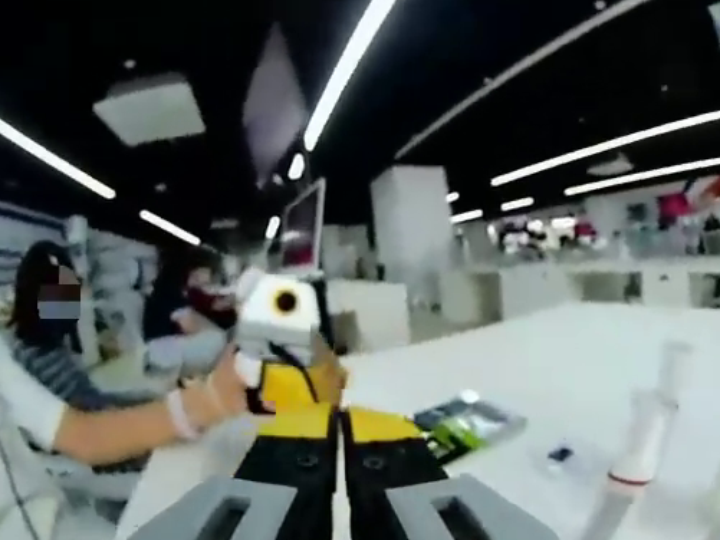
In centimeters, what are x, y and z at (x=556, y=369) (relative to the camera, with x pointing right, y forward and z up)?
(32.2, 40.2, -16.0)

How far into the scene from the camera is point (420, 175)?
4.672 m

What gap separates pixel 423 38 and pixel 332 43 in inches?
31.99

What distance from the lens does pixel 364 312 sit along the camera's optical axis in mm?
2155

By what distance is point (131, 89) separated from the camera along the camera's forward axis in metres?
1.723

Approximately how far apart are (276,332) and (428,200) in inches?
183.71

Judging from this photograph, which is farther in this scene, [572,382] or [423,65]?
[423,65]

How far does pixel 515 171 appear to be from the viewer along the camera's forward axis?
4397mm

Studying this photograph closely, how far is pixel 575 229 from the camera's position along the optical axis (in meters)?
4.050

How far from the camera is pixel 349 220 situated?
5.376 m

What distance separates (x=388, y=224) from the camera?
4772 millimetres

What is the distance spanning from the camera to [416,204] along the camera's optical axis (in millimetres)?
4590

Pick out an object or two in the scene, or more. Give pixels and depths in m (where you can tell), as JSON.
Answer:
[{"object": "packet", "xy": [467, 425], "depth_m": 0.302}, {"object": "slim bottle", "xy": [638, 464]}]

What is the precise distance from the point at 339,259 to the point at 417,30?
3.933 meters

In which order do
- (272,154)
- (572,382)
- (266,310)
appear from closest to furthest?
(266,310)
(572,382)
(272,154)

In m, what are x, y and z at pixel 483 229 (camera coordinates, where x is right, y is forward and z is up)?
(2.068, 4.787, 0.684)

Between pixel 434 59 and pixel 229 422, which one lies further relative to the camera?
pixel 434 59

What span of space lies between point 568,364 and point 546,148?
487.8cm
